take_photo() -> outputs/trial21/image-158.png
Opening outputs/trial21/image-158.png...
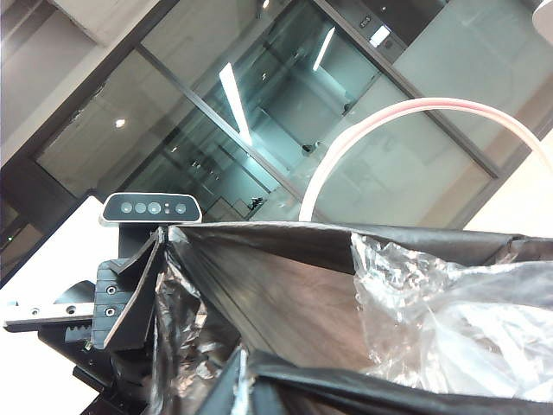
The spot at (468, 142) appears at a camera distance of 9.2 ft.
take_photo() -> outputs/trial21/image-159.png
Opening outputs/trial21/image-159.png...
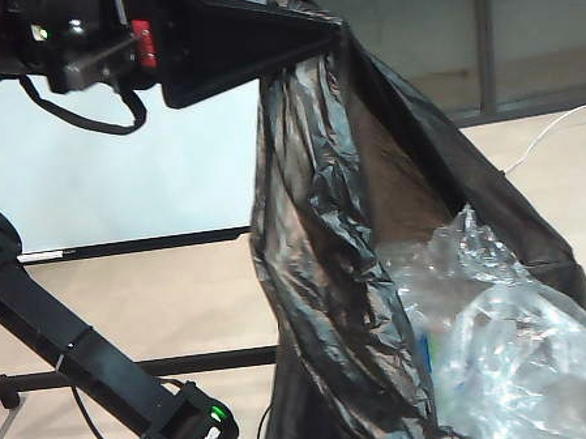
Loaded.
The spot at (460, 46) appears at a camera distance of 8.5 ft.
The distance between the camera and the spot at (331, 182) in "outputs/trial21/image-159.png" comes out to 0.9 ft.
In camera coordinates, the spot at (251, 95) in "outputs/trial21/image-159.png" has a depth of 3.1 ft.
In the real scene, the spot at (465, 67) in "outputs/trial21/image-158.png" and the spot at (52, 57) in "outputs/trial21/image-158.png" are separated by 8.9 ft, point to point.
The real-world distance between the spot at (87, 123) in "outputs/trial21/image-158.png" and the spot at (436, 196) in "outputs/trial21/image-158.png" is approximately 8.5 ft.
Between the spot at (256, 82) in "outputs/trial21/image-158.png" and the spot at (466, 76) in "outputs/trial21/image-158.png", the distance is 5.2 ft.
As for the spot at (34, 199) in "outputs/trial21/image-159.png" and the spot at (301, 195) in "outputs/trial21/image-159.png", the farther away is the spot at (34, 199) in "outputs/trial21/image-159.png".
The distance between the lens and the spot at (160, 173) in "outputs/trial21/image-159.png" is 3.5 ft.
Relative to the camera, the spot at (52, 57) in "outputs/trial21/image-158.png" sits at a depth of 8.1 ft.
